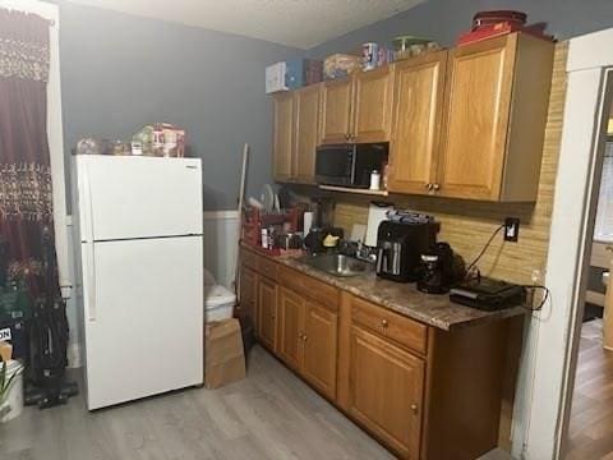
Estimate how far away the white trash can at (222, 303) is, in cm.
310.9
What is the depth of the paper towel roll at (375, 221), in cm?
311.4
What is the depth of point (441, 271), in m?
2.295
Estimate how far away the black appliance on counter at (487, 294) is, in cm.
210.2
